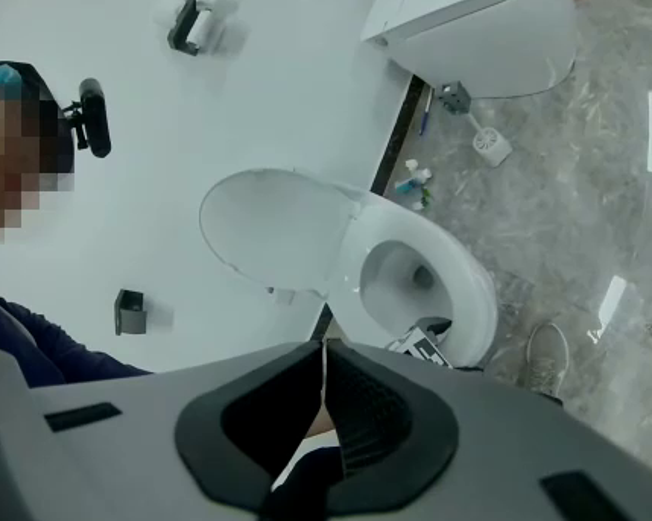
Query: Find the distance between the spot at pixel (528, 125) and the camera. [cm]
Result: 54.3
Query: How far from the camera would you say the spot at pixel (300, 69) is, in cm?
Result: 69.5
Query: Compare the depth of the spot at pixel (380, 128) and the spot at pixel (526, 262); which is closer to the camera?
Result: spot at pixel (526, 262)
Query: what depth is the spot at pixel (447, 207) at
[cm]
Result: 81.1
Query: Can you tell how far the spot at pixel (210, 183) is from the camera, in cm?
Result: 76.5
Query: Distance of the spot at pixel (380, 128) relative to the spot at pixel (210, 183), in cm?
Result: 79.9
